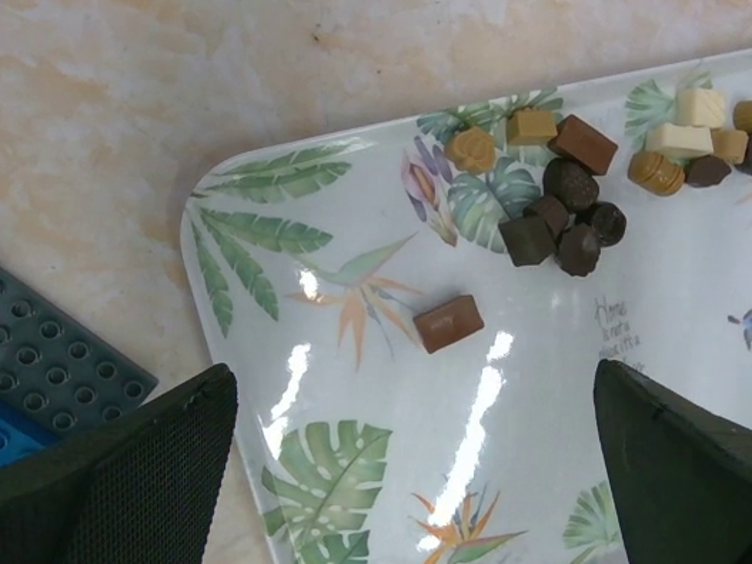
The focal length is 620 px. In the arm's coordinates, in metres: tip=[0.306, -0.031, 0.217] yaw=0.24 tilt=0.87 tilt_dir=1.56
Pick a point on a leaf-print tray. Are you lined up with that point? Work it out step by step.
Leaf-print tray: at (424, 460)
Spot straight below the gripper: (311, 319)
Error right in the image ≈ 0.066 m
Error up in the image ≈ -0.083 m
Image right, in the arm's axes = (cos(yaw), sin(yaw)) = (cos(0.24), sin(0.24)) = (0.971, 0.238)
Image up, in the arm's axes = (-sin(yaw), cos(yaw)) = (-0.238, 0.971)
Move = error right * image right + error up * image up = 0.066 * (0.971, 0.238) + (-0.083) * (-0.238, 0.971) = (0.084, -0.065) m
Goal = tip + move = (0.306, -0.031) + (0.084, -0.065) = (0.390, -0.096) m
Distance to move = sqrt(0.084^2 + (-0.065)^2) = 0.106 m
Lined up (within 0.02 m)? 0.106 >= 0.02, so no
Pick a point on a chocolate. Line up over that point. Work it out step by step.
Chocolate: at (448, 321)
Spot straight below the gripper: (311, 319)
Error right in the image ≈ 0.072 m
Error up in the image ≈ 0.000 m
Image right, in the arm's axes = (cos(yaw), sin(yaw)) = (cos(0.24), sin(0.24)) = (0.971, 0.238)
Image up, in the arm's axes = (-sin(yaw), cos(yaw)) = (-0.238, 0.971)
Move = error right * image right + error up * image up = 0.072 * (0.971, 0.238) + 0.000 * (-0.238, 0.971) = (0.070, 0.017) m
Goal = tip + move = (0.306, -0.031) + (0.070, 0.017) = (0.376, -0.014) m
Distance to move = sqrt(0.070^2 + 0.017^2) = 0.072 m
Lined up to begin with (within 0.02 m)? 0.072 >= 0.02, so no
